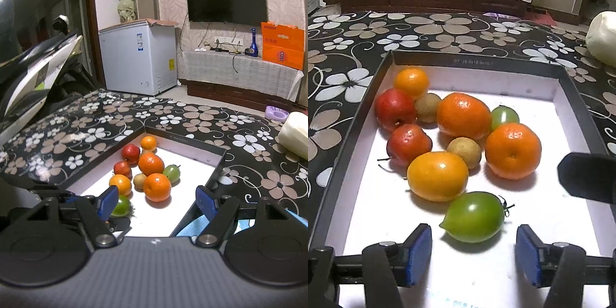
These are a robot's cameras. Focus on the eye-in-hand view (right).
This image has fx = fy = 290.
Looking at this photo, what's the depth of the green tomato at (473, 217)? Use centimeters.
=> It's 15.9 centimeters away.
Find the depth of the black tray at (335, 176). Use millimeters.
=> It's 155 millimeters away.
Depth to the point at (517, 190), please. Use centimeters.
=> 20.5 centimeters.
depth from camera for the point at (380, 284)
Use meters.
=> Looks like 0.075 meters.
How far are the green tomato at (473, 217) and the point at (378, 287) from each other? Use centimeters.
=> Roughly 9.1 centimeters in a straight line.
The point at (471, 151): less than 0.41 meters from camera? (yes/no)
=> Yes.
